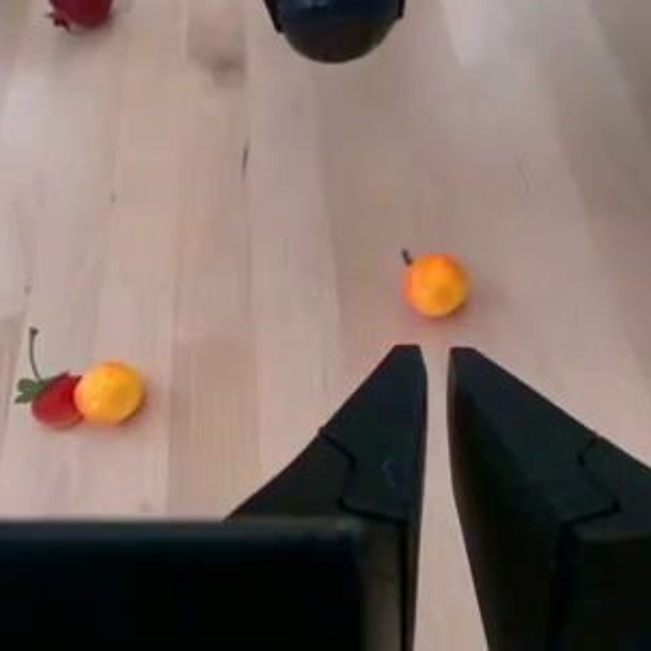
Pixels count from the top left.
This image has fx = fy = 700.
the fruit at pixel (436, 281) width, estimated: 3 cm
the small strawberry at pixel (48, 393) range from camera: 36 cm
